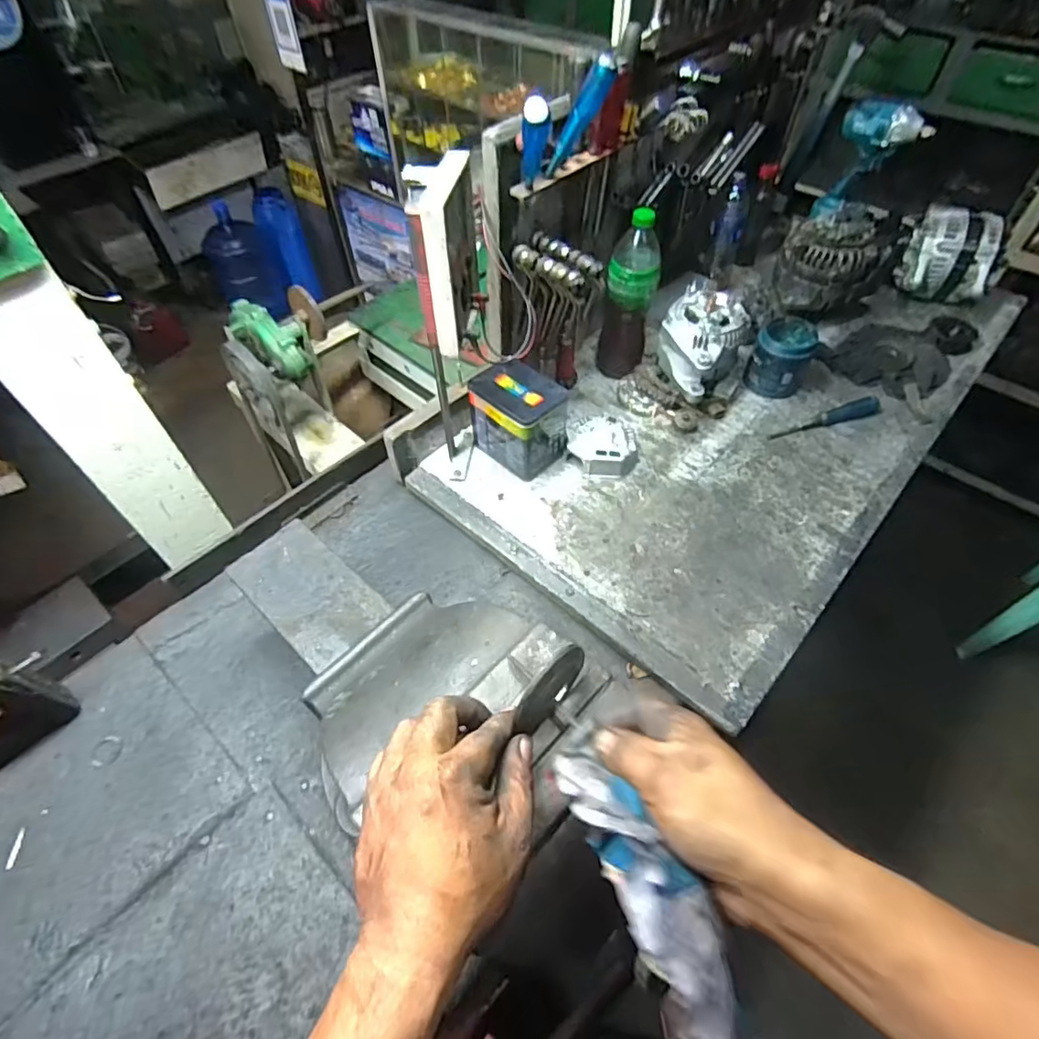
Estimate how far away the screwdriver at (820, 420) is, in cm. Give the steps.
Edges: (770, 434), (881, 404)
Actual size across the line of sight: about 18.9 cm
Size in the image = sqrt((881 - 770)^2 + (434 - 404)^2) = 115 px
Focal length: about 570 px
Depth = focal length * actual size / size in the image = 570 * 18.9 / 115 = 93.7 cm
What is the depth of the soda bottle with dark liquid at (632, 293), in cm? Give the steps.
Edges: (641, 206), (619, 379)
Actual size across the line of sight: about 28.1 cm
Size in the image = sqrt((641 - 619)^2 + (379 - 206)^2) = 174 px
Depth = focal length * actual size / size in the image = 570 * 28.1 / 174 = 92.1 cm
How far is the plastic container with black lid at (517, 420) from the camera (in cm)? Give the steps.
Edges: (517, 360), (517, 476)
Actual size across the line of sight: about 17.8 cm
Size in the image = 476 - 360 = 116 px
Depth = focal length * actual size / size in the image = 570 * 17.8 / 116 = 87.5 cm
